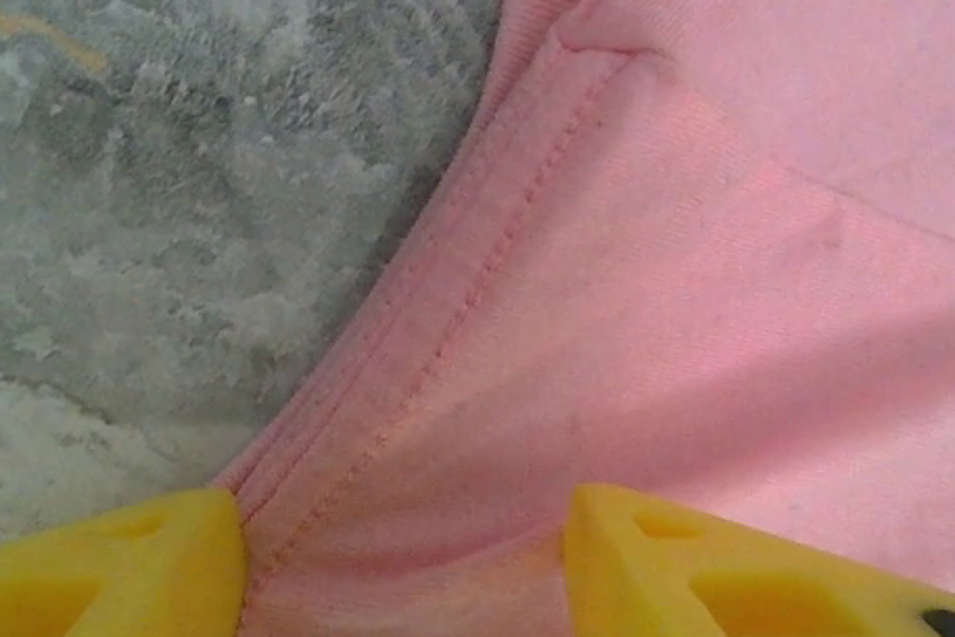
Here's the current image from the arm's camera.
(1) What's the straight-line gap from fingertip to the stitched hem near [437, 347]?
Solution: 21 millimeters
